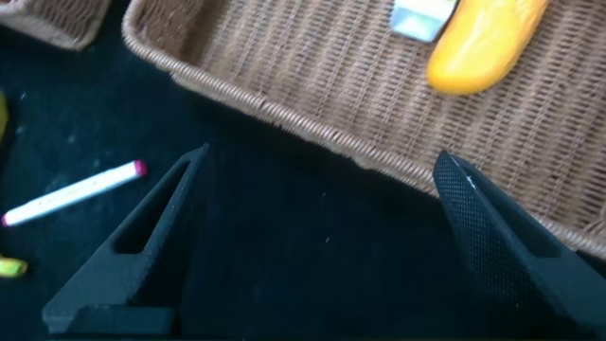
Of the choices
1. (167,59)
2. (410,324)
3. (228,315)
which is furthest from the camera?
(228,315)

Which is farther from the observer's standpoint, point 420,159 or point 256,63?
point 256,63

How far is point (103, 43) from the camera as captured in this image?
31.6cm

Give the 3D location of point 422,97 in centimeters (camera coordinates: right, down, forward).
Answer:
(10.4, -6.5, 26.1)

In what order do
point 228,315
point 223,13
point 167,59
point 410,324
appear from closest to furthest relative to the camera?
1. point 167,59
2. point 410,324
3. point 228,315
4. point 223,13

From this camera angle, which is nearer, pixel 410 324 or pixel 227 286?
pixel 410 324

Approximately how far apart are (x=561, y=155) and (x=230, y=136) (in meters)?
0.279

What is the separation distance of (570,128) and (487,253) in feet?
0.759

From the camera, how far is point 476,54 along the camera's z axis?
8.60 inches

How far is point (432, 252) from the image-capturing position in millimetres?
252

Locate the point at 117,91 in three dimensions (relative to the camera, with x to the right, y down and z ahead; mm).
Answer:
(-185, -83, 308)

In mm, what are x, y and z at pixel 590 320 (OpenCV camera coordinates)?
(59, 30, 63)

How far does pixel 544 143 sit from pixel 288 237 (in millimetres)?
225

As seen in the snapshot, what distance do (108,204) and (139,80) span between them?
0.126 metres

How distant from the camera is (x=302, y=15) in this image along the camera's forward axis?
28.1 centimetres

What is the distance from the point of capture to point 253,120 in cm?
28.6

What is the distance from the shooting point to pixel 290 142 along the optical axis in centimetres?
27.8

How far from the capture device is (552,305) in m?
0.067

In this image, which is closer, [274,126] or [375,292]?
[375,292]

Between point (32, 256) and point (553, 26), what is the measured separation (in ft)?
1.708

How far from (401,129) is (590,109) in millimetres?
148

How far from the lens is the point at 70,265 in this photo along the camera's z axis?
0.975 feet

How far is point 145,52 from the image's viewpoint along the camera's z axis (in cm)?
23.0
